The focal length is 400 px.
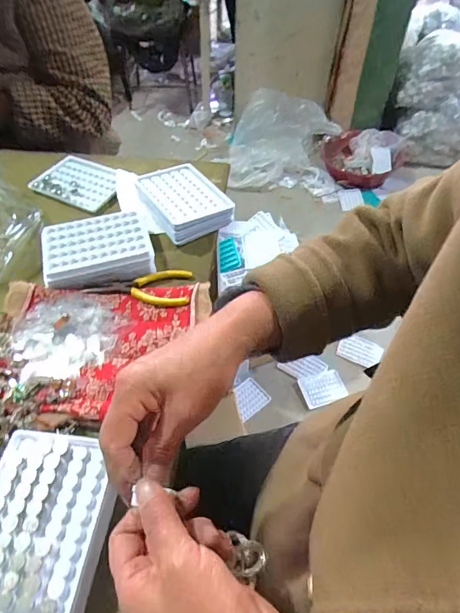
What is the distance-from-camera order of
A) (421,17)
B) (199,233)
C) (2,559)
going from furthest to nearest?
(421,17) > (199,233) > (2,559)

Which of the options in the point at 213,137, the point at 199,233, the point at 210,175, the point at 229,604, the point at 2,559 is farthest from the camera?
the point at 213,137

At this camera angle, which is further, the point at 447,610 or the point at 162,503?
the point at 162,503

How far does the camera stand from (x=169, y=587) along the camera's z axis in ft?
0.719

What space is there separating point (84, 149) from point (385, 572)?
863 mm

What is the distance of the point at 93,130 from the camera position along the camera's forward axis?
80.7 cm

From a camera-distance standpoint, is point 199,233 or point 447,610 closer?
point 447,610

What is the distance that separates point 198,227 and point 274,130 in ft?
5.063

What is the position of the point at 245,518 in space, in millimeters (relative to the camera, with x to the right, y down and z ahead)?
(20, 282, 534)

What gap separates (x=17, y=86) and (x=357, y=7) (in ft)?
4.364

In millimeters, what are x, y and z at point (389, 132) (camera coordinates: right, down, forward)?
(739, -804, 1861)

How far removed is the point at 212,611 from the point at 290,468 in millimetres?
242

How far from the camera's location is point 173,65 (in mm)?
2274

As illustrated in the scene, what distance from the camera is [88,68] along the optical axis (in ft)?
2.569

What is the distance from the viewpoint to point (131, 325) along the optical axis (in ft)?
1.450

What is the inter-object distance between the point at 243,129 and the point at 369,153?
1.946 ft

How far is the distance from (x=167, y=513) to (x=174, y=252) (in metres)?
0.346

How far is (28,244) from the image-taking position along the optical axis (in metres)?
0.539

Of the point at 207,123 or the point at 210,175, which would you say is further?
the point at 207,123

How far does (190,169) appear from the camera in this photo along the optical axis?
0.598 metres

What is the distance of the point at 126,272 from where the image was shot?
48.3cm

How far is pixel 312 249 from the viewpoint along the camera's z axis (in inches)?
12.80

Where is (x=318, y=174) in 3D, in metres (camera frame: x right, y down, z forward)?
(0.399, -0.592, 1.805)
